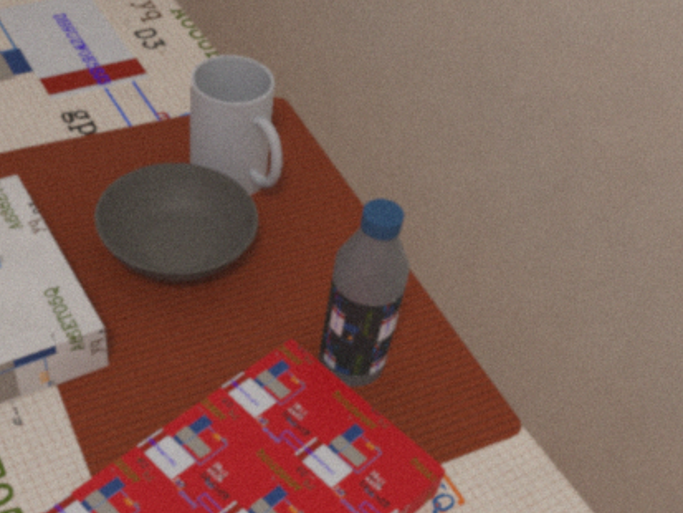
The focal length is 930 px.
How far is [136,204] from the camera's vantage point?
0.86m

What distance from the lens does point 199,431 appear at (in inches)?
26.59

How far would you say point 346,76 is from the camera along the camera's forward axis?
1348 mm

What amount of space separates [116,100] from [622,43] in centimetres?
51.6

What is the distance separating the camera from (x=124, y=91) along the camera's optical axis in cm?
100.9

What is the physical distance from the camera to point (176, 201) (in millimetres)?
878

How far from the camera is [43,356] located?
2.291 ft

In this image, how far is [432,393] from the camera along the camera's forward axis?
0.77 meters

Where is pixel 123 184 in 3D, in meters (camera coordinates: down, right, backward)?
(-0.066, -0.201, -0.850)

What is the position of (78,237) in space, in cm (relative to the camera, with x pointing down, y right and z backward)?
(-1.7, -24.2, -84.7)

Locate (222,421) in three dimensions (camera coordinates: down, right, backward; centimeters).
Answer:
(12.3, -8.9, -68.4)

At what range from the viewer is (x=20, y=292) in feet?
2.39

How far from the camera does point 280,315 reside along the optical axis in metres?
0.81
